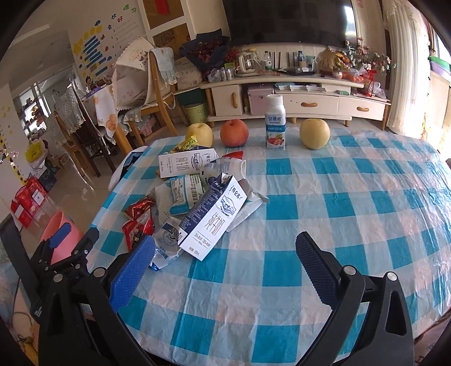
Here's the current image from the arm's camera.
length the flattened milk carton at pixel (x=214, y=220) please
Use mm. 131
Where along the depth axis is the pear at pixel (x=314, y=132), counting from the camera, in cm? 36.1
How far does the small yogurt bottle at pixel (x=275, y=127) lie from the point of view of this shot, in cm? 37.7
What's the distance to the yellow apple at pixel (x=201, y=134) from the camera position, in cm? 43.6
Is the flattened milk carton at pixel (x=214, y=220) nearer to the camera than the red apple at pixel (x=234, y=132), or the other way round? flattened milk carton
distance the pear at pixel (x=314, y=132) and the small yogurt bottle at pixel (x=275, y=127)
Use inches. 3.8
